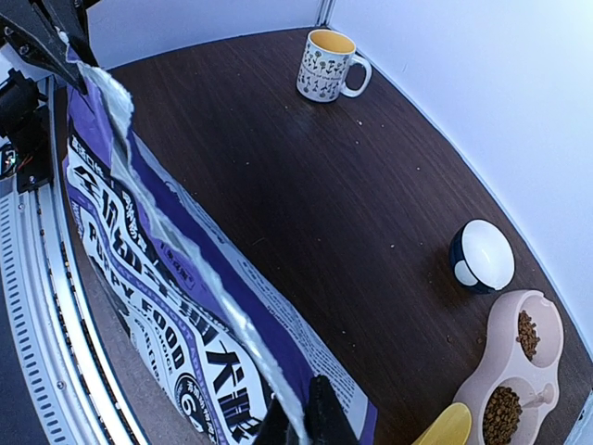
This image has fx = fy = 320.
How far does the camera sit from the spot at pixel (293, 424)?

64 mm.

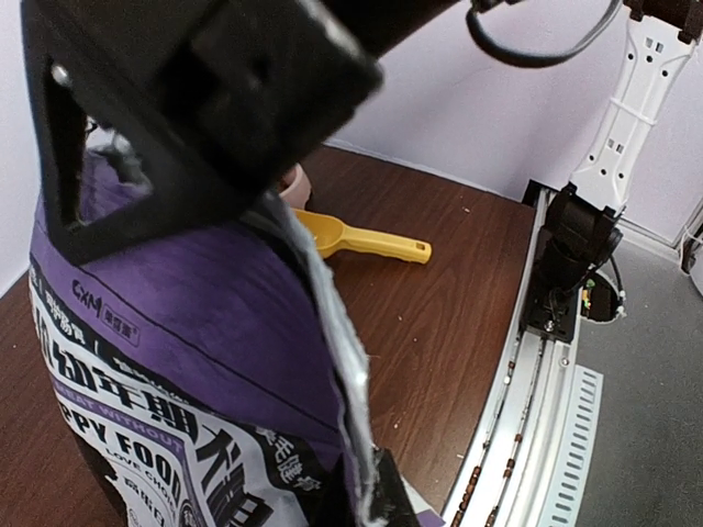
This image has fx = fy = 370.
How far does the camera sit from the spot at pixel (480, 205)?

557 mm.

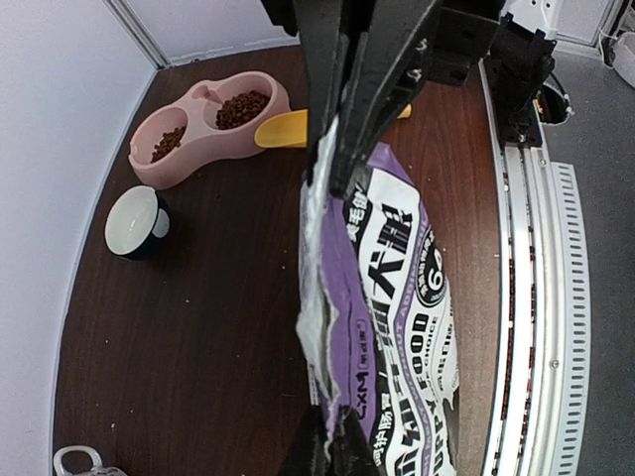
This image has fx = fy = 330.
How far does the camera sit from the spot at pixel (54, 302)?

483 mm.

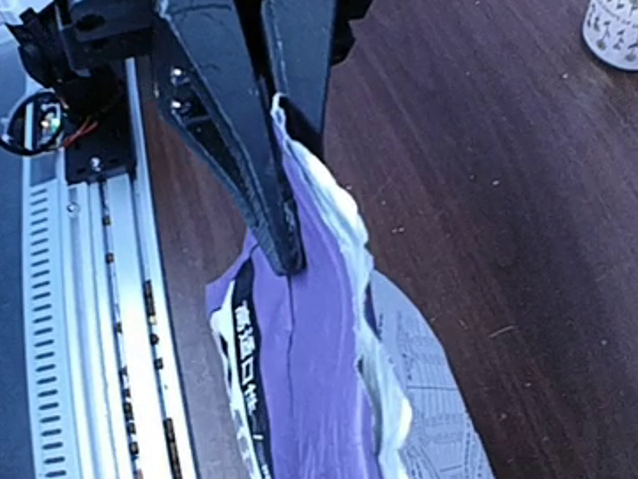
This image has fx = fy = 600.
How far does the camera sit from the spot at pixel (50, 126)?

568 mm.

